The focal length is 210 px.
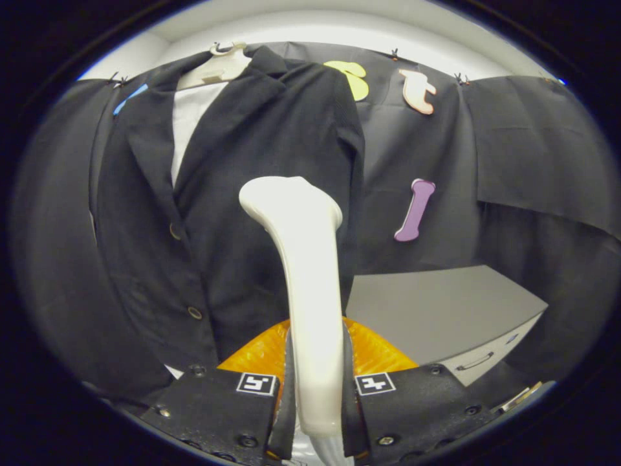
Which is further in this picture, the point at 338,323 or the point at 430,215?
the point at 430,215

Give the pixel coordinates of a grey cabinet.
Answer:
[438, 310]

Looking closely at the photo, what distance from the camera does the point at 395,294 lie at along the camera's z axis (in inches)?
15.86

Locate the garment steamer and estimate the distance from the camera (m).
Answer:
[306, 272], 0.118 m

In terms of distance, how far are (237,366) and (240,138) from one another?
0.762 ft

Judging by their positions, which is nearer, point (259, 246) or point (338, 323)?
point (338, 323)

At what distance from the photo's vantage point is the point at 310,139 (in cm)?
21.4

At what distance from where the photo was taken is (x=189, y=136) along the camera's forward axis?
0.191 metres

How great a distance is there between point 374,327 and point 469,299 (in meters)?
0.250

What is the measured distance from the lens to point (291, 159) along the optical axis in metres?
0.213

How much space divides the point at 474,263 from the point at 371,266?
1.820ft

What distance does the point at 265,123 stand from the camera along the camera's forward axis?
201 millimetres

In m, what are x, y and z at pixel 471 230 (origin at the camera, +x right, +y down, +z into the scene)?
(0.747, -0.016, 0.754)

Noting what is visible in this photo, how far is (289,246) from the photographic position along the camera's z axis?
12.6 centimetres

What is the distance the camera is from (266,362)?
7.9 centimetres

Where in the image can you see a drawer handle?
(475, 363)

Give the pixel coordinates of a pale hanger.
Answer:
[222,65]

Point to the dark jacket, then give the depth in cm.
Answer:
[225, 194], 21.0 cm

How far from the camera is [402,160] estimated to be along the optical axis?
0.708 metres

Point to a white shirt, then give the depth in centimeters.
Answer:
(189, 116), 18.7 centimeters

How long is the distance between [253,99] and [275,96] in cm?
2.7

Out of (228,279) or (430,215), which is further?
(430,215)

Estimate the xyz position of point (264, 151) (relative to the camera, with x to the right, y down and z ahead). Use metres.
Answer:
(-0.051, -0.102, 0.207)
